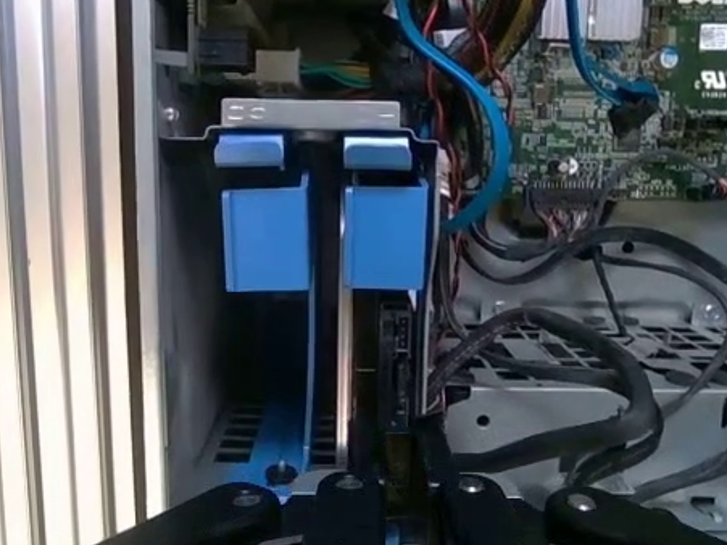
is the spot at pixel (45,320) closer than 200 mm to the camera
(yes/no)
No

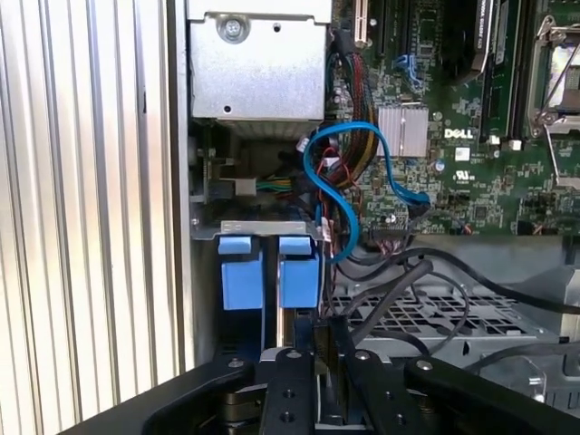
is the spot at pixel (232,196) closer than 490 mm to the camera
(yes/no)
Yes

